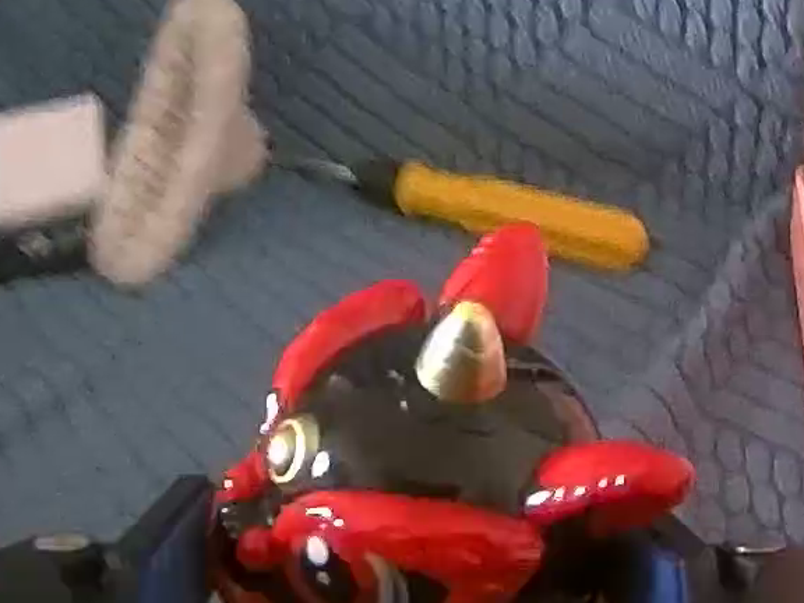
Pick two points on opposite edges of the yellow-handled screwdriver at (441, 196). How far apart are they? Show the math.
Actual span ≈ 13.5 cm
Edges: (289, 159), (648, 248)
Span in pixels = √((648 − 289)² + (248 − 159)²) = 370 px
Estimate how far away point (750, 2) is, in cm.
30.8
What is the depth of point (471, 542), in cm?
10.5
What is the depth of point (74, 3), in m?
0.369
